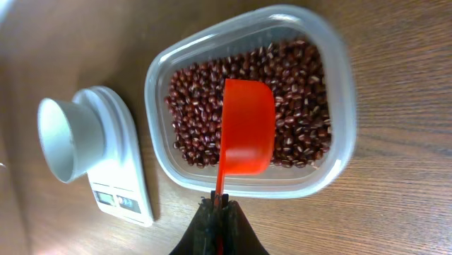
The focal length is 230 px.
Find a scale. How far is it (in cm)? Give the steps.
Location: (115, 173)
Edges: (97, 86), (123, 218)
Size in the image = √((123 − 97)² + (218 − 86)²) = 135 px
True size ≈ 22.1 cm
Distance = focal length × true size / size in the image = 230 × 22.1 / 135 = 37.7 cm
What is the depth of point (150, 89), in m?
0.20
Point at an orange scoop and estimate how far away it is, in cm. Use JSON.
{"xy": [247, 125], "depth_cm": 10.7}
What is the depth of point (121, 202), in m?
0.38
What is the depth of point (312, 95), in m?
0.16
